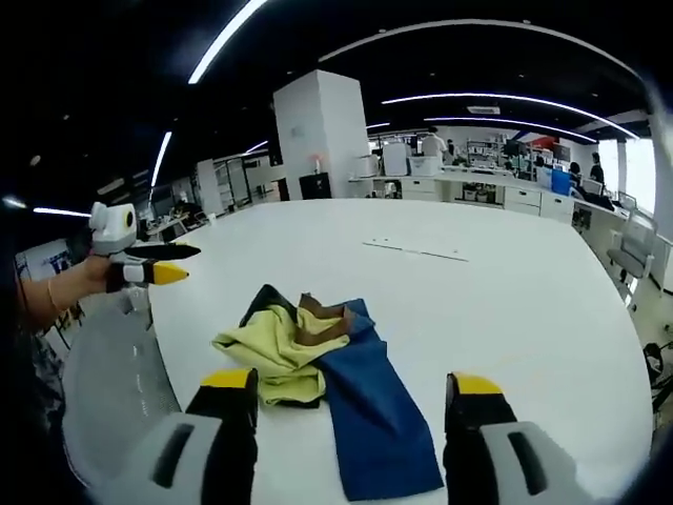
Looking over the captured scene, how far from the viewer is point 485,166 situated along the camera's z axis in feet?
14.42

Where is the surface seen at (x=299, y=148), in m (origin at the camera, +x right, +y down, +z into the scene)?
(-0.697, -1.768, 2.823)

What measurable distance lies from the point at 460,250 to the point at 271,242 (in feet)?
2.02

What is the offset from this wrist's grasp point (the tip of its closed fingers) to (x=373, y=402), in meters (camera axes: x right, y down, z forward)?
(0.016, 0.079, 0.070)

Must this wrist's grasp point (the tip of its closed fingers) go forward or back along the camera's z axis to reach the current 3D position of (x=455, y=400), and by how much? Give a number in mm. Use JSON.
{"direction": "back", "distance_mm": 57}

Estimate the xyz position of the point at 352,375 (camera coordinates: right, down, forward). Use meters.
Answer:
(0.006, 0.114, 0.223)

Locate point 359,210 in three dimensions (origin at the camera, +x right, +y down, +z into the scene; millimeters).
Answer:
(55, -274, 994)

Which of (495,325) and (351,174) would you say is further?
(351,174)

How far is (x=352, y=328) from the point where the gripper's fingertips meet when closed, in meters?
0.18

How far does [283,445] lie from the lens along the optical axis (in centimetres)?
17.0

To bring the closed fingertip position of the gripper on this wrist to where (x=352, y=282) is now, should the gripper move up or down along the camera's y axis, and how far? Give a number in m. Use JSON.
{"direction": "up", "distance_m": 0.031}

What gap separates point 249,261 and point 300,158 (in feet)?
9.18

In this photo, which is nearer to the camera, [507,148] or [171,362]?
[171,362]

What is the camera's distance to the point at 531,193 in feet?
4.94

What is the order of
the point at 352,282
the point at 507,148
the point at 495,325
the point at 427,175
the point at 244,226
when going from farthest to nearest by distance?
the point at 507,148
the point at 427,175
the point at 244,226
the point at 352,282
the point at 495,325

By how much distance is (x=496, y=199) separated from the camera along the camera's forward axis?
3.68 m

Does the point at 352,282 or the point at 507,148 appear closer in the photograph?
the point at 352,282

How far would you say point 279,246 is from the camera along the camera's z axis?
71.1 cm

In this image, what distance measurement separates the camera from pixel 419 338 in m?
0.29

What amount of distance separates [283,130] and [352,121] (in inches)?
42.37

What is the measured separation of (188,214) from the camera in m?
4.16

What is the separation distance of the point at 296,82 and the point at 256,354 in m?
3.58

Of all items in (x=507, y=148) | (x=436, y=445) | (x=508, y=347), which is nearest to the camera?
(x=436, y=445)

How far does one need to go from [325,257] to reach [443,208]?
2.032 feet

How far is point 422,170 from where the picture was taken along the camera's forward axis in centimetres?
217.8

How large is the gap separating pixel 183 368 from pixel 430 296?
44.3cm

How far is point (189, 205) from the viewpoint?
429.7cm
